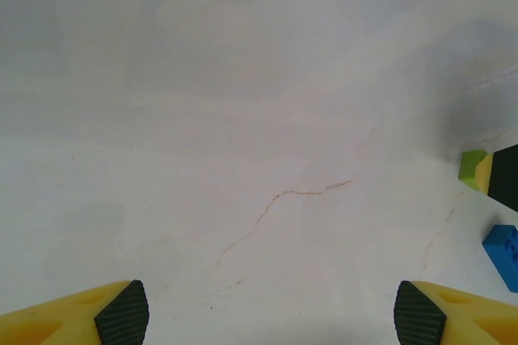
Question: Does the right side of the frame lie nearer to the blue block at 505,246 than the left side does?
(A) no
(B) yes
Answer: B

Question: If the blue block at 505,246 is the target, which direction of camera turn would correct the aim, left or right?
(A) right
(B) left
Answer: A

